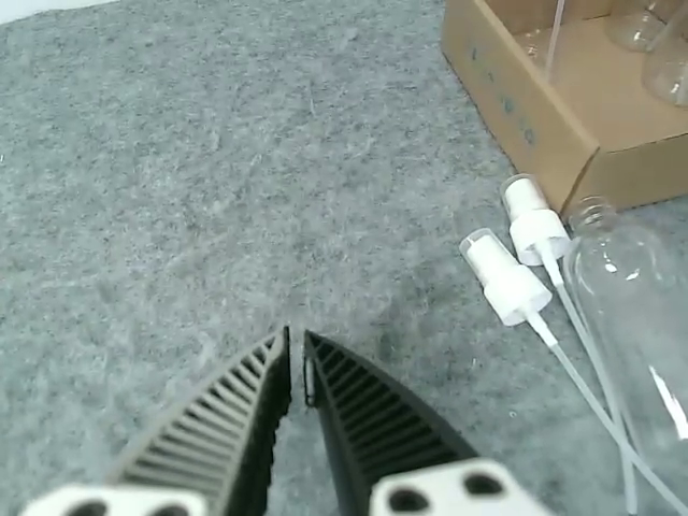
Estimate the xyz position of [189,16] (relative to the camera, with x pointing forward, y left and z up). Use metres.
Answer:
(0.364, 0.114, 0.182)

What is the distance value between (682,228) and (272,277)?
0.201 m

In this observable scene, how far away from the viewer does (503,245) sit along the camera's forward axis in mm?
234

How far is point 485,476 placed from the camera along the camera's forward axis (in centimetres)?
7.7

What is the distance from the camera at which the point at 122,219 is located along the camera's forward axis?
10.27 inches

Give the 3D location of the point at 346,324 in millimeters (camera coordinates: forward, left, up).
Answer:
(220, -2, -29)

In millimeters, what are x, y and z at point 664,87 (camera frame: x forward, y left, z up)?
(286, -190, 102)

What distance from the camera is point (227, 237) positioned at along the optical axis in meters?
0.250

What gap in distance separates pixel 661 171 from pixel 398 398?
0.187 meters

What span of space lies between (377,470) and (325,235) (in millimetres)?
172

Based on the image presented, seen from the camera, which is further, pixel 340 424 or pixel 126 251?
pixel 126 251

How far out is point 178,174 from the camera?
0.276m

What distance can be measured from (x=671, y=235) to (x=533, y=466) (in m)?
0.134

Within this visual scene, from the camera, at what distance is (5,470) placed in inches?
7.66

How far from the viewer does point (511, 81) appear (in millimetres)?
243

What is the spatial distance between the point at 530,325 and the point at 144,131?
0.245 m

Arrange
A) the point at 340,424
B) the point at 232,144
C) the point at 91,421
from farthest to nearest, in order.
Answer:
the point at 232,144, the point at 91,421, the point at 340,424

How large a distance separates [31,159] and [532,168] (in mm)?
284

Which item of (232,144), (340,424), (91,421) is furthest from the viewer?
(232,144)

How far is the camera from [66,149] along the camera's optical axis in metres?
0.293

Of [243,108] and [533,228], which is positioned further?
[243,108]

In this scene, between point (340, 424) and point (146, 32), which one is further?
point (146, 32)

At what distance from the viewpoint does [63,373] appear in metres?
0.216
